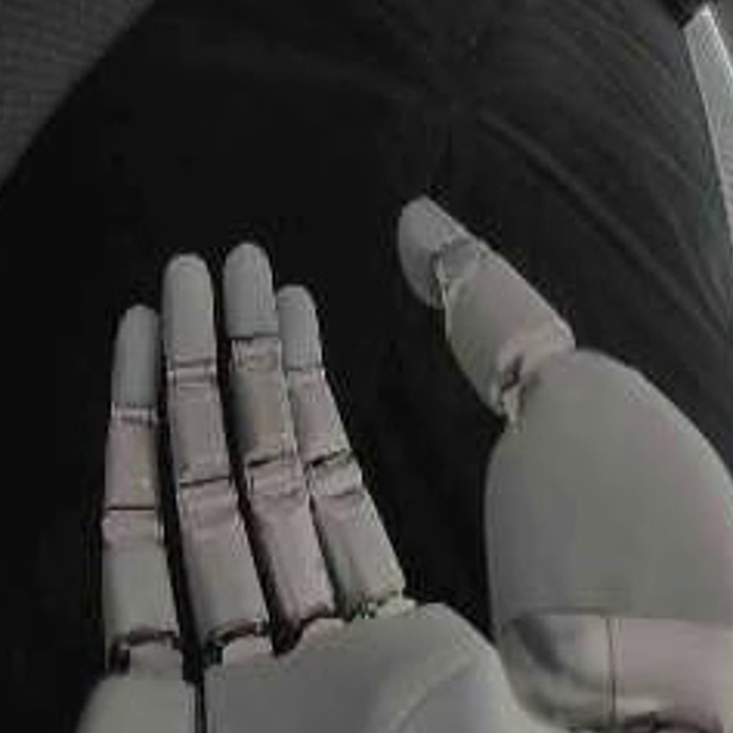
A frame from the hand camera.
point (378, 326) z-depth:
64.6 cm.
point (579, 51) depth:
105.2 cm.
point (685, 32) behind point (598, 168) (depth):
59.6 cm.
